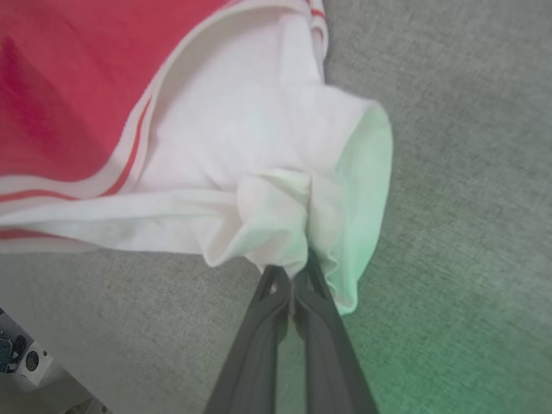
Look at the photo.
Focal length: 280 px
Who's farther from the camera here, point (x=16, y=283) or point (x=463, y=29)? point (x=16, y=283)
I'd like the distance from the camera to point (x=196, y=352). about 11.9 cm
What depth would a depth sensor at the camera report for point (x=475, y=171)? about 9.6 cm
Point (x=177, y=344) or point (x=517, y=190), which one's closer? point (x=517, y=190)
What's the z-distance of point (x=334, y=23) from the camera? about 10.8 cm
